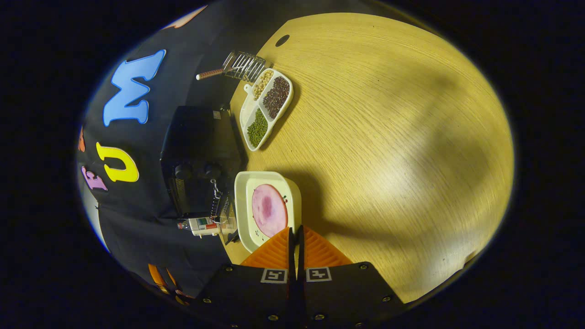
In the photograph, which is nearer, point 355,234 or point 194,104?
point 355,234

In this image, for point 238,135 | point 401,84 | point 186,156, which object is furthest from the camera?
point 238,135

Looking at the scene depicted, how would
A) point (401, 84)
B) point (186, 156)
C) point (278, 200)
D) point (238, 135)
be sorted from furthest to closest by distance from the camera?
1. point (238, 135)
2. point (186, 156)
3. point (278, 200)
4. point (401, 84)

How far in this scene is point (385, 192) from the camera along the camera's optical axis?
0.350 ft

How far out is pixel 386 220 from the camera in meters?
0.104

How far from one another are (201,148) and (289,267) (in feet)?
0.932

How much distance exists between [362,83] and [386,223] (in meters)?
0.157

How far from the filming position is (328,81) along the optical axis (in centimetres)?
14.7

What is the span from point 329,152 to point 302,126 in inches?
2.27

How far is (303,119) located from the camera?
181 millimetres

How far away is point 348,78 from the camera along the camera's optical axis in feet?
0.412

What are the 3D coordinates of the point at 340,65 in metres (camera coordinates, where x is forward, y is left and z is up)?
(0.130, -0.057, 0.141)

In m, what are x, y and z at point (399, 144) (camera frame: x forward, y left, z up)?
(0.097, -0.087, 0.022)

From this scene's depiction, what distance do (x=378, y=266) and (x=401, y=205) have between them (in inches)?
3.18

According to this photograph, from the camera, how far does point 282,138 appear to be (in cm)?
21.6

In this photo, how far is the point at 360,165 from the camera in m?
0.126

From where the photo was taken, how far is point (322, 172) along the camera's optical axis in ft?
0.527

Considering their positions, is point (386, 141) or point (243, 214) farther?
point (243, 214)

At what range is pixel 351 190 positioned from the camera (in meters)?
0.134

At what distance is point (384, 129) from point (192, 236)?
46.72 inches

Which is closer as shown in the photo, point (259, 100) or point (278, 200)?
point (278, 200)

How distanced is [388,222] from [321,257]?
6.9 centimetres

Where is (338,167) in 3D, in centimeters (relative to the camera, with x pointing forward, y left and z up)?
(14.4, -4.6, 0.0)
